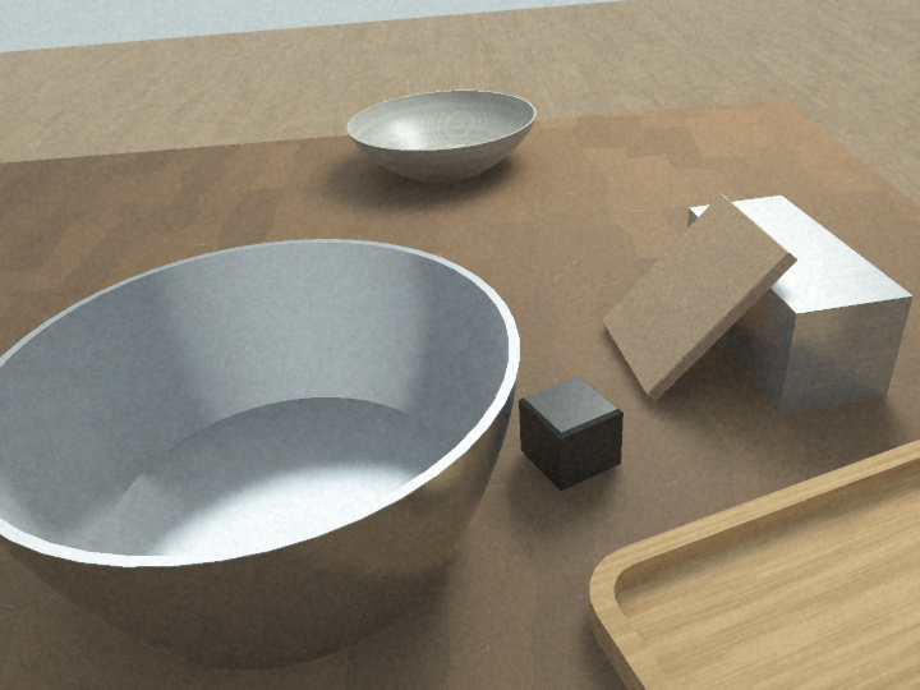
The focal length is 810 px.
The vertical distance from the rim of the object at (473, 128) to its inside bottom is 3.0 centimeters.
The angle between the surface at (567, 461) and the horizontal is 90°.
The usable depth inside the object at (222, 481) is 5.8 centimeters.
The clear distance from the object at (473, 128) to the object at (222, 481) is 19.0 centimeters.
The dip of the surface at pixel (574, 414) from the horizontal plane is 0°.
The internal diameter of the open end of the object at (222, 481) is 15.2 centimeters.
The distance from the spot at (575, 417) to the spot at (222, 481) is 12.2 centimeters.
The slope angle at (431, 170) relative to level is 44°.
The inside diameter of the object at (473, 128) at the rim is 12.0 centimeters.
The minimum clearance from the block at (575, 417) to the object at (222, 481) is 1.5 centimeters.
